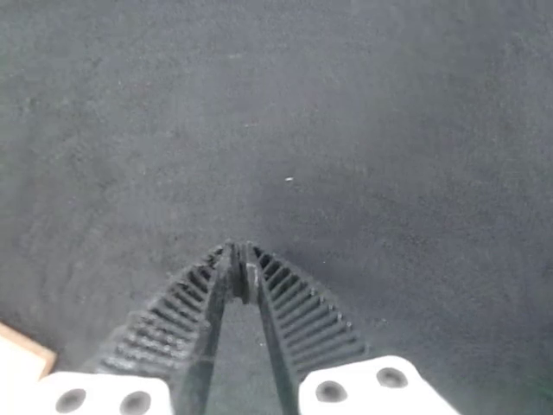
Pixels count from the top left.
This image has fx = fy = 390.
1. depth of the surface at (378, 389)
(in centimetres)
~7.4 centimeters
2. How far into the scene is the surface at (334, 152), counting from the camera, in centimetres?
~14.0 centimeters
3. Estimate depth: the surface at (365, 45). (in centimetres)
~13.8 centimeters
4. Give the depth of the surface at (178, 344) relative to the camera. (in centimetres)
~8.6 centimeters
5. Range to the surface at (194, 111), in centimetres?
~14.2 centimeters
